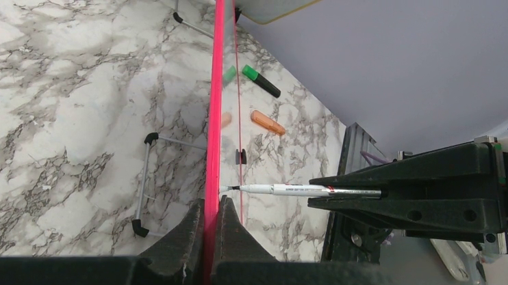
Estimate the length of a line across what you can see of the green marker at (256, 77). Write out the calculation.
Physical size ≈ 10.7 cm
Opposite edges: (243, 67), (279, 95)
Size in the image = √((279 - 243)² + (95 - 67)²) = 46 px
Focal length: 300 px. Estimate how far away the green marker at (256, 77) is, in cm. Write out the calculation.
Depth = focal length × physical size / size in the image = 300 × 10.7 / 46 = 69.8 cm
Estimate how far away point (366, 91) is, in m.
0.793
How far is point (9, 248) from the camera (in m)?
0.285
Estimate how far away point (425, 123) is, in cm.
78.8
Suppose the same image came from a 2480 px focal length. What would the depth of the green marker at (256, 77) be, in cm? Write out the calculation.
Depth = focal length × physical size / size in the image = 2480 × 10.7 / 46 = 576.9 cm
